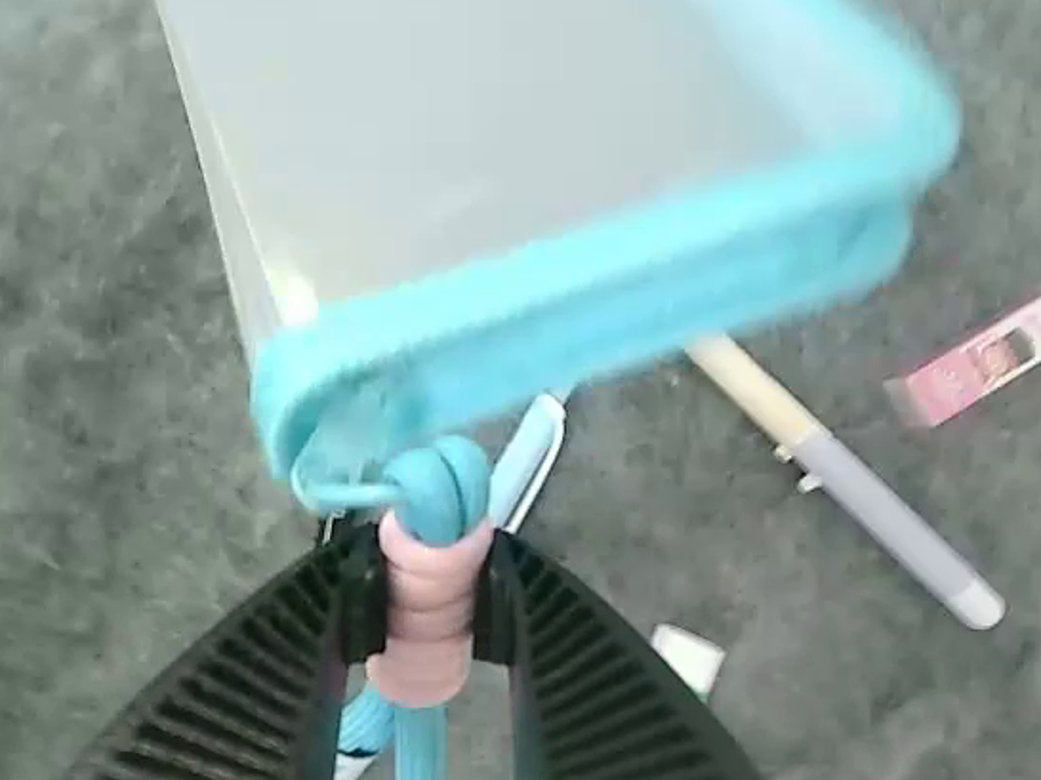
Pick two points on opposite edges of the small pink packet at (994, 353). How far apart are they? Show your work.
True size ~ 1.7 cm
Edges: (981, 330), (1010, 381)
Size in the image = sqrt((1010 - 981)**2 + (381 - 330)**2) = 59 px
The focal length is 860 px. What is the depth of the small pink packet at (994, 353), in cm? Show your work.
Distance from the camera = focal length * true size / size in the image = 860 * 1.7 / 59 = 24.8 cm
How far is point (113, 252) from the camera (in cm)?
25.0
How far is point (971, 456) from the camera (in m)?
0.261
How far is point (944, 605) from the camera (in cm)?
25.8
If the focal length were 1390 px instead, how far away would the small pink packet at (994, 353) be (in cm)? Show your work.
Distance from the camera = focal length * true size / size in the image = 1390 * 1.7 / 59 = 40.1 cm
